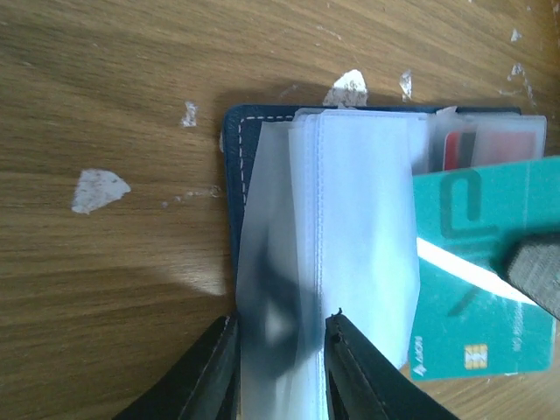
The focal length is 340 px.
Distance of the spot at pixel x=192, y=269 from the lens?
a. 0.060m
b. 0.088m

b.

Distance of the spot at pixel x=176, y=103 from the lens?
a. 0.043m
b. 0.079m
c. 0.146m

b.

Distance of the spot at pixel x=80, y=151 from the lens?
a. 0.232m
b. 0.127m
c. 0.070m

c.

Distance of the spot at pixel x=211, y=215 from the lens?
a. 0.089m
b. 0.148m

a.

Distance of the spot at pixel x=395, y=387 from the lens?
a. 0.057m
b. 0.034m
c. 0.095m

a.

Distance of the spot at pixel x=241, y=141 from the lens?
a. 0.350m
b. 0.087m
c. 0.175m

b.

